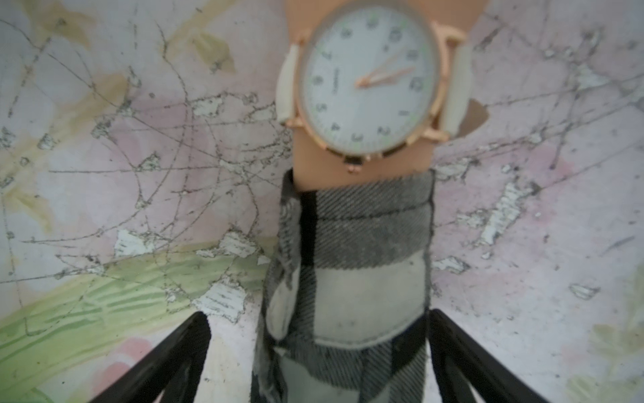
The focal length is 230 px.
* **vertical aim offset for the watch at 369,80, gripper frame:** up: 0.087 m
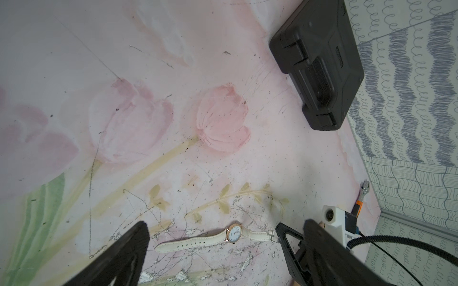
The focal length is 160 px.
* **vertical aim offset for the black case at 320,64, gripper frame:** up: 0.069 m
